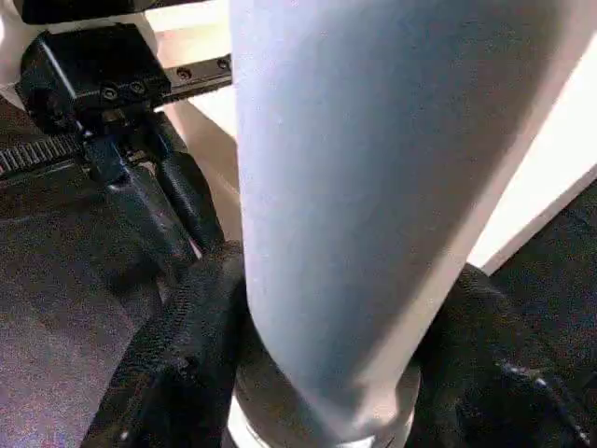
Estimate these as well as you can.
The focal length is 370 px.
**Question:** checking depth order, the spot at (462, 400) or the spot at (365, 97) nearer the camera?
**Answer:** the spot at (365, 97)

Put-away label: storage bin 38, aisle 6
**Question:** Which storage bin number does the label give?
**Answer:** The label gives storage bin 38.

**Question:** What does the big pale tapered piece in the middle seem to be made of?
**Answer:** It seems to be made of smooth plastic or painted material.

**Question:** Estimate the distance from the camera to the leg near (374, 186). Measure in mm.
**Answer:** 45 millimetres

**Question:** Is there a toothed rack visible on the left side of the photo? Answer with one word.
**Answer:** Yes

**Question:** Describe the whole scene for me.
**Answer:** A large, pale, tapered piece fills the middle of the view, with its narrow end pointing down between two dark gripper fingers. Another black mechanism with finger-like parts is on the left. Behind them are a white flat-sided piece and dark surfaces.

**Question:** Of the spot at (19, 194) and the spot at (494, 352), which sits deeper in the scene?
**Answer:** the spot at (19, 194)

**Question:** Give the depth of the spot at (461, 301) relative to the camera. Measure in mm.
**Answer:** 74 millimetres

